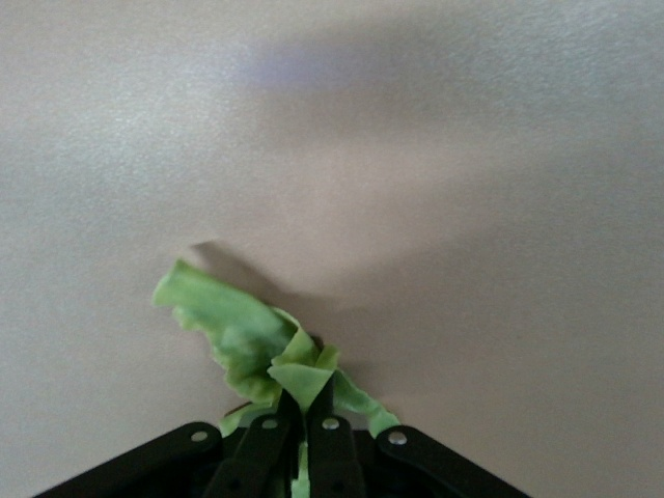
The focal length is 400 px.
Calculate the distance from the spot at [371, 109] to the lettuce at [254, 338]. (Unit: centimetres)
8.7 cm.

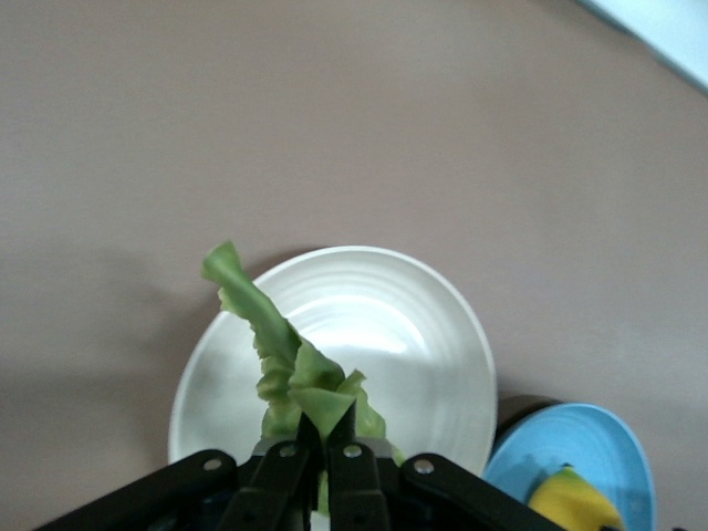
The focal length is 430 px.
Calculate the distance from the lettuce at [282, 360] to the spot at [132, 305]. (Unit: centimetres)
11.8 cm.

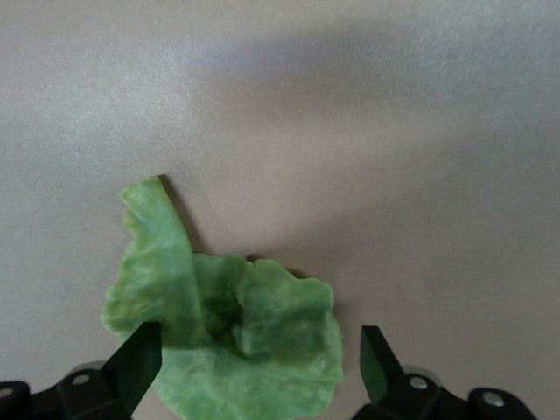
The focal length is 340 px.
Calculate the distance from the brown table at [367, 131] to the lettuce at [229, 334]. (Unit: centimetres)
11.0 cm.

